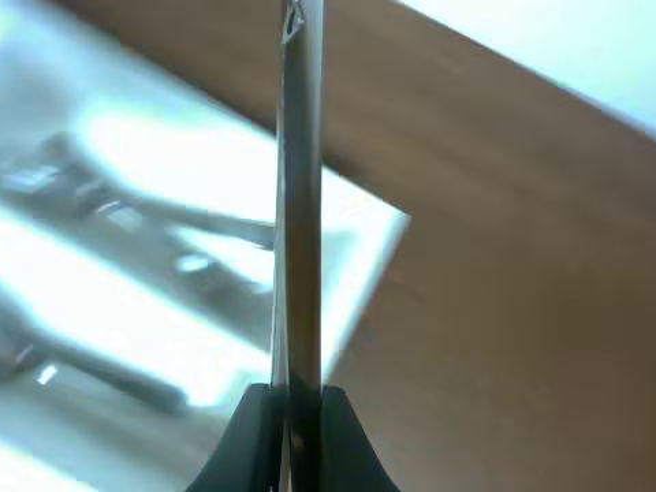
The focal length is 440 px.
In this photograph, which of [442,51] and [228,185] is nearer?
[228,185]

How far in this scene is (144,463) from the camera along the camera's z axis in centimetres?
26.3

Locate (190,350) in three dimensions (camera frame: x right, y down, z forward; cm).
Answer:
(-9.0, 6.9, 28.4)

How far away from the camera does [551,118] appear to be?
39.4 centimetres

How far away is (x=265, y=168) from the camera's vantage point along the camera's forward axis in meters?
0.277

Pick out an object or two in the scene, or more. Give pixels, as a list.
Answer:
- thin metal utensil (295,205)

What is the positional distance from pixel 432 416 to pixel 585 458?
12.2 centimetres

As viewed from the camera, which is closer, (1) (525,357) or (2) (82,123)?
(2) (82,123)

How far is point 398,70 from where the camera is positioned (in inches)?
14.48

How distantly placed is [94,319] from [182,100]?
15.0 centimetres

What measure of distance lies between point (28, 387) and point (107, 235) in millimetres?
104

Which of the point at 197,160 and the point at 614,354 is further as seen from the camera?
the point at 614,354

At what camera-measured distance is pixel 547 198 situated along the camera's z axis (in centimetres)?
37.6

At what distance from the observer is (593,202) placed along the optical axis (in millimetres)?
386

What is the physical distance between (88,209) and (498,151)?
31.7cm

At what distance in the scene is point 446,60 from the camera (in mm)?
381

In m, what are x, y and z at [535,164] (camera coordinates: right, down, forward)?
(0.170, -0.067, 0.380)

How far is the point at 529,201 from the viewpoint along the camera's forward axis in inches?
14.65
